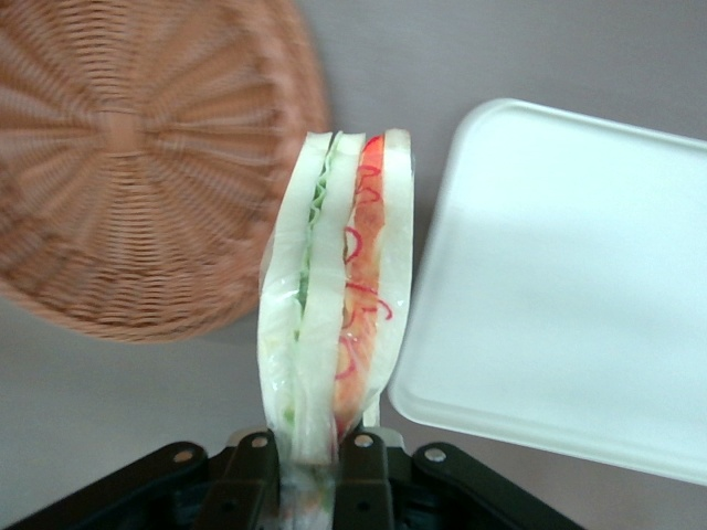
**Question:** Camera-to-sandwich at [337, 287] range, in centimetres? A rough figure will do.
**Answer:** 13cm

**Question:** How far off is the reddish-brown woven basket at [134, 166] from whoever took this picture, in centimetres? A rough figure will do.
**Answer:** 31cm

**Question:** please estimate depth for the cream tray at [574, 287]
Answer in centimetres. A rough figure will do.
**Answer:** 33cm

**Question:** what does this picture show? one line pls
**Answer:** A robot gripper holding a wrapped sandwich above a grey surface, between a woven basket and a white tray.

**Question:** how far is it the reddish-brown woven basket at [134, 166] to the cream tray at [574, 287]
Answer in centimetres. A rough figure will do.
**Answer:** 34cm

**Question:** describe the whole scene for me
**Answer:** A black gripper at the bottom of the view is holding a wrapped sandwich with white bread and green and orange-red fillings. A round brown woven basket is on the left and a white rectangular tray is on the right. Everything is over a plain grey surface.

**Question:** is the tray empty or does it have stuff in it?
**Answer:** It looks empty

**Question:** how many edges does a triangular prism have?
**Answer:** A triangular prism has nine edges.

